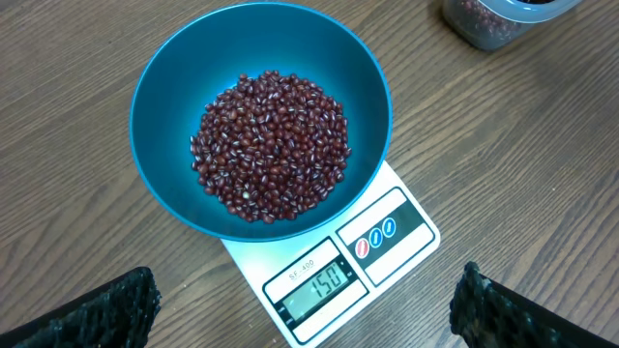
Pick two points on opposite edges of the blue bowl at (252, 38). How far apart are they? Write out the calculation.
Actual size ≈ 16.6 cm
Edges: (130, 122), (392, 122)
Size in pixels = 392 - 130 = 262 px
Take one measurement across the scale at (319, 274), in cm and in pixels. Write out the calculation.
Actual size ≈ 15.4 cm
Edges: (259, 300), (413, 197)
Size in pixels = √((413 - 259)² + (300 - 197)²) = 185 px
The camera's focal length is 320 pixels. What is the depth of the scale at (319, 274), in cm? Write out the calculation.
Distance = focal length · actual size / size in pixels = 320 · 15.4 / 185 = 26.6 cm
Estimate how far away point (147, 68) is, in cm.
20.6
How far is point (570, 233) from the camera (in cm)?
28.2
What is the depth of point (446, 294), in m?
0.27
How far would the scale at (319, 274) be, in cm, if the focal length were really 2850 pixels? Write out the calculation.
Distance = focal length · actual size / size in pixels = 2850 · 15.4 / 185 = 237.2 cm
